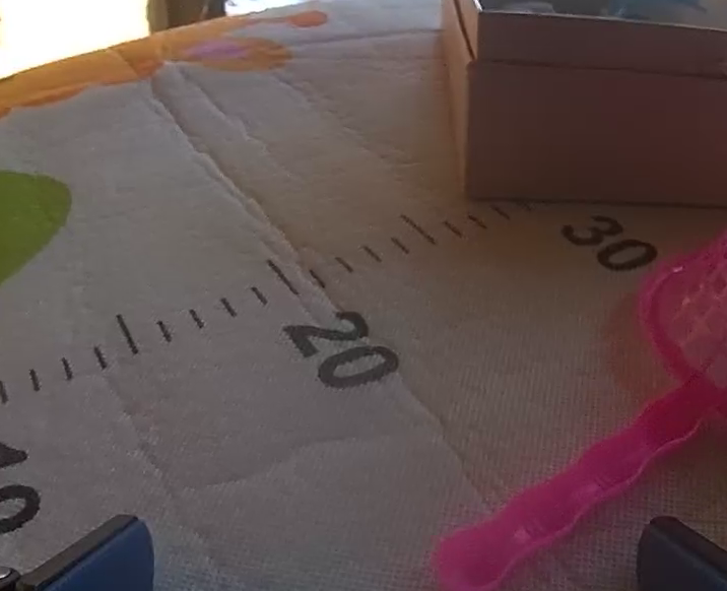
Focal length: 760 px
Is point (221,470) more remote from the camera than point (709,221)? no
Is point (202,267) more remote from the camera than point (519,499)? yes
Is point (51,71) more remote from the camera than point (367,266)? yes
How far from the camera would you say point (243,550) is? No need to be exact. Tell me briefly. Approximately 15 centimetres.
